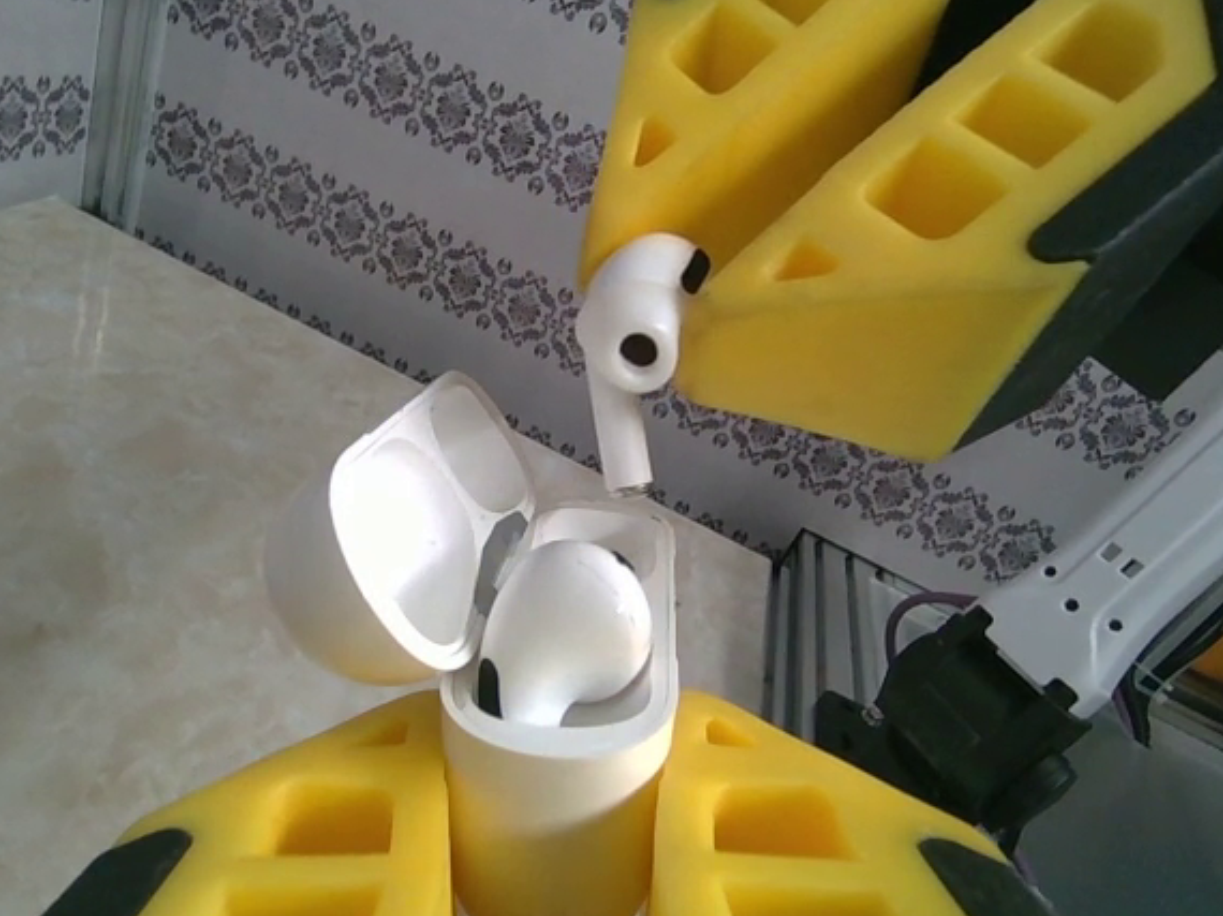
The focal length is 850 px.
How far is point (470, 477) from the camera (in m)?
0.099
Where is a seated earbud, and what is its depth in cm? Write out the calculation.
Pixel: (565, 633)
Edges: (482, 671), (641, 586)
Apparent size = √((641 - 482)² + (671 - 586)²) = 180 px
Physical size ≈ 1.6 cm
Depth = focal length · physical size / apparent size = 850 · 1.6 / 180 = 7.6 cm
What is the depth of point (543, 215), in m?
0.716
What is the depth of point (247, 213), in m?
0.793
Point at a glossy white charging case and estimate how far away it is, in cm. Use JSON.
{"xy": [556, 816], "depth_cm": 7.0}
